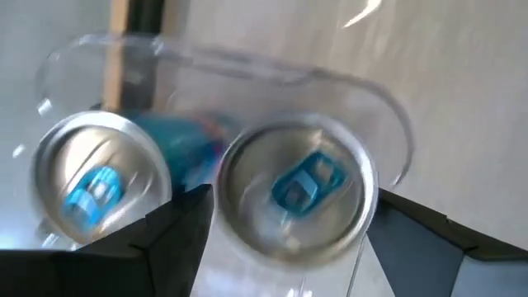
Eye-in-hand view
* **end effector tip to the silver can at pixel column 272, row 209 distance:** 0.4 inches.
